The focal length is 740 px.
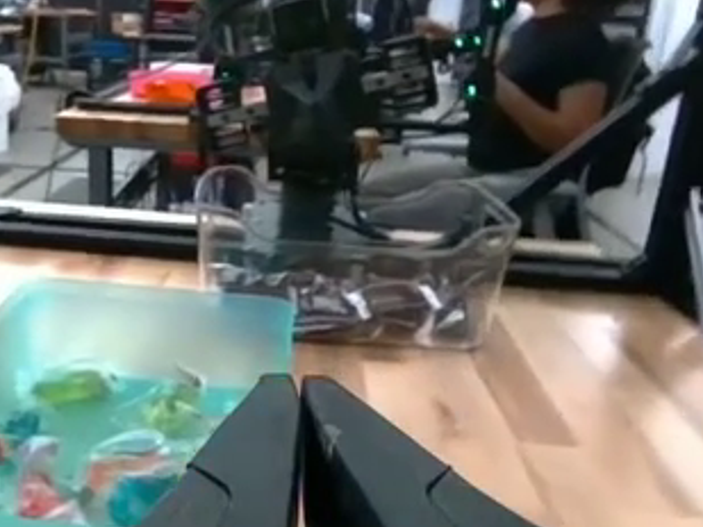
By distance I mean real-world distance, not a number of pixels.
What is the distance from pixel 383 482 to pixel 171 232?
754 millimetres

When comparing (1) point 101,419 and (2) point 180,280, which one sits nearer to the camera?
(1) point 101,419

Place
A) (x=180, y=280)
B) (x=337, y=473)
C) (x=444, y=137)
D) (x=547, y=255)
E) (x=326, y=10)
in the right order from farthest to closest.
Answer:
1. (x=444, y=137)
2. (x=547, y=255)
3. (x=180, y=280)
4. (x=326, y=10)
5. (x=337, y=473)

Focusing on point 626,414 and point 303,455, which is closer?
point 303,455

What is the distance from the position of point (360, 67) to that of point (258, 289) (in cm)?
18.9

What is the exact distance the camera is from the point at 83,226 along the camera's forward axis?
2.594 feet

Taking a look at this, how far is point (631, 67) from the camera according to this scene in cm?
208.4

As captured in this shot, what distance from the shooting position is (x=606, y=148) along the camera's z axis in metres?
0.746

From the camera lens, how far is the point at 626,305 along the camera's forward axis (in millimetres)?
759

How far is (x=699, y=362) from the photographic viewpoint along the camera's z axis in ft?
2.096

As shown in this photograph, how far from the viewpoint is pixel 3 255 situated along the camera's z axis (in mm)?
712

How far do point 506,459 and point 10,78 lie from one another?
526.8cm

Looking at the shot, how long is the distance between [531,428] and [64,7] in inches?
211.14

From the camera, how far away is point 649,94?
0.729 metres

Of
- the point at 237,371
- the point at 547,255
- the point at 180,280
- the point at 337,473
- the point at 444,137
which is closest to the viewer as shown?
the point at 337,473

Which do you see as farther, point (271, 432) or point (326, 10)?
point (326, 10)

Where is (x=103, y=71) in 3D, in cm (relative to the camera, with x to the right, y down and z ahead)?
(-180.2, -139.9, 518.1)

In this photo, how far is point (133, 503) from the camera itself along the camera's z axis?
13.73 inches

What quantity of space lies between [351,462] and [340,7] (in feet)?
1.810

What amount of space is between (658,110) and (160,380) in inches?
20.84

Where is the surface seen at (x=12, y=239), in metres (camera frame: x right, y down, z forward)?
(-0.359, -0.026, 0.737)

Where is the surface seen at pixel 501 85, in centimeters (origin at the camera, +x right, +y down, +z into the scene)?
(38.3, -46.7, 203.0)

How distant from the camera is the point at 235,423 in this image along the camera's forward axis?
84mm
